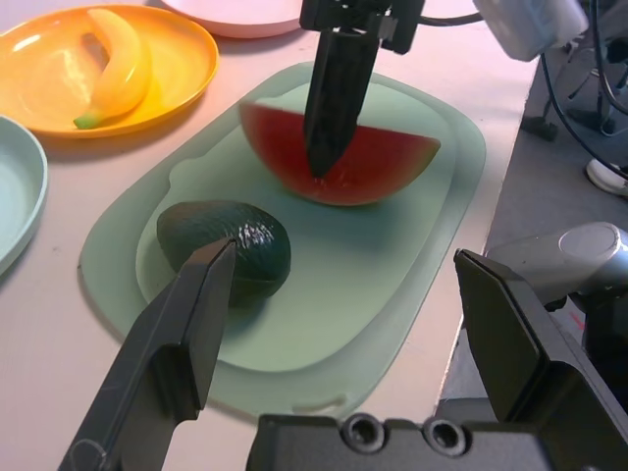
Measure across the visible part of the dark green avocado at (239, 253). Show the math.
Actual size: about 8.1 cm
Endpoints: (167, 208), (284, 281)
Apparent size = sqrt((284 - 167)^2 + (281 - 208)^2) = 138 px
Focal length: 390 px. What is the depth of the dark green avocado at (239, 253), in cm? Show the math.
Distance from the camera = focal length * actual size / apparent size = 390 * 8.1 / 138 = 22.9 cm
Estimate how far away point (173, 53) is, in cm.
38.8
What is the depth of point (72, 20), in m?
0.39
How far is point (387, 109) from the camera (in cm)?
36.9
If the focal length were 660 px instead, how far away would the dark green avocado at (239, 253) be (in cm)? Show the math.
Distance from the camera = focal length * actual size / apparent size = 660 * 8.1 / 138 = 38.7 cm
